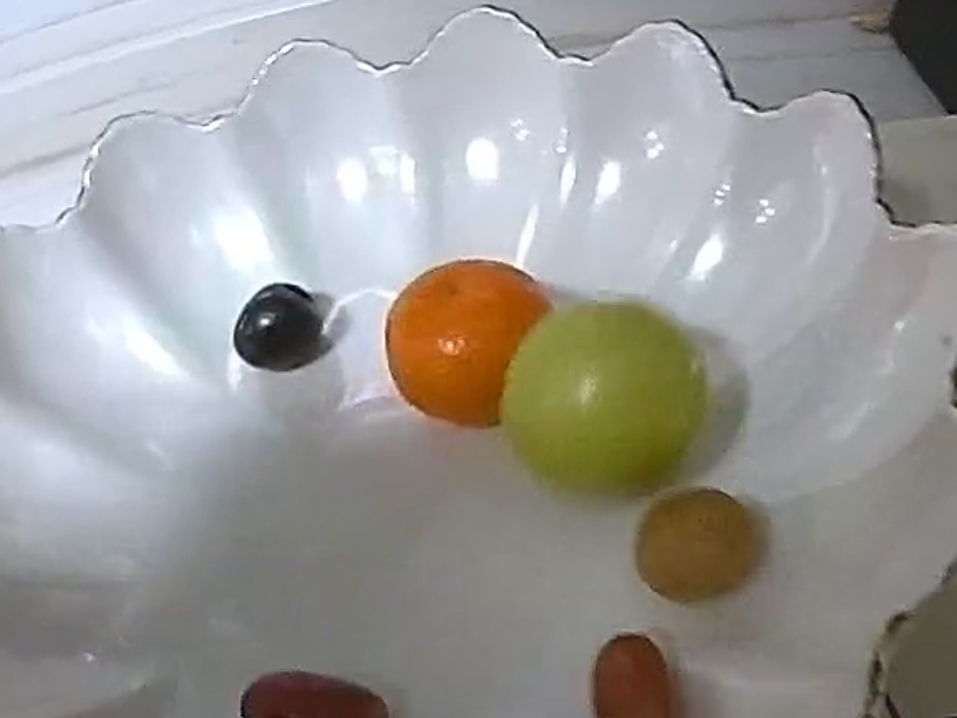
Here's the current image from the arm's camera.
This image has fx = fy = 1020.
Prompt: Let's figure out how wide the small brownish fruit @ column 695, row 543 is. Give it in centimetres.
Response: 2.9 centimetres

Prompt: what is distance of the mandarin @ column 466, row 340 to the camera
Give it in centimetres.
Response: 25.5 centimetres

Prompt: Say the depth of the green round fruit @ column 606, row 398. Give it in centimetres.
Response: 23.3 centimetres

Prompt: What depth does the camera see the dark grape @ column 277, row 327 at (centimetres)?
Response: 28.4 centimetres

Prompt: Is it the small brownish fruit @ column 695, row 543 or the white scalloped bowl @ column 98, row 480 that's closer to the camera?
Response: The small brownish fruit

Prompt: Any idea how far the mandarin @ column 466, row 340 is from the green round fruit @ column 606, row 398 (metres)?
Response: 0.045 metres

